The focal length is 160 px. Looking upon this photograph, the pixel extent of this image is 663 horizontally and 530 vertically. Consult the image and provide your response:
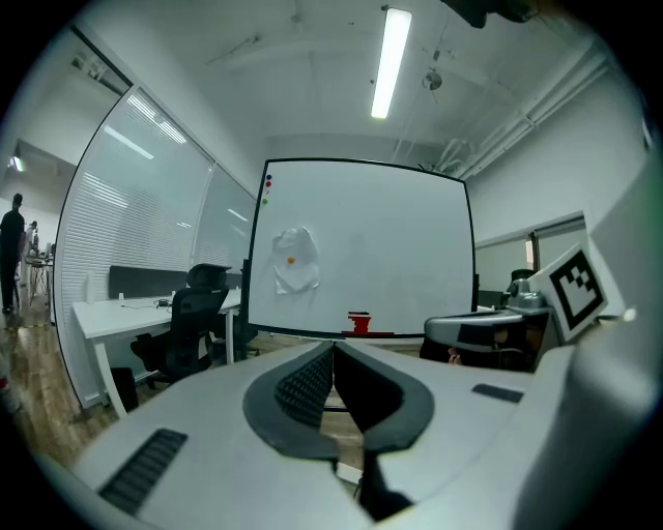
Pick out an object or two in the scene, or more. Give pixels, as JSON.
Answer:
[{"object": "long ceiling light", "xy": [391, 63]}]

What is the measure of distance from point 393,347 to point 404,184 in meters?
2.41

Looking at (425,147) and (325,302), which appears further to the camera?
(425,147)

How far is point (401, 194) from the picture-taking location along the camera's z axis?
2.403 feet

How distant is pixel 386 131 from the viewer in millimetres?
2302

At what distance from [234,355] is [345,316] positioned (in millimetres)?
1693

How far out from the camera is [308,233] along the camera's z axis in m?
0.70

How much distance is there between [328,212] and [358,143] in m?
2.91

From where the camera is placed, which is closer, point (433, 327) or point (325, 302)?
point (433, 327)

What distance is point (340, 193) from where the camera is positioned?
28.98 inches

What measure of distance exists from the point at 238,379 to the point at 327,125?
347.5cm

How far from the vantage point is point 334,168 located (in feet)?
2.46

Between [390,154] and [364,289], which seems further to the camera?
[390,154]

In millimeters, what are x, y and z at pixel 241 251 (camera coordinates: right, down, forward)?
(-1475, -226, 2392)

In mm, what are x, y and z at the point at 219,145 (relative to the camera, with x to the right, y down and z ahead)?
(-1487, -1593, 1516)

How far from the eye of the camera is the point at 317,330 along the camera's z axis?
0.68m

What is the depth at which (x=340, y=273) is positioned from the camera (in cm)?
70.1

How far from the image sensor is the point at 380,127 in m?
2.24
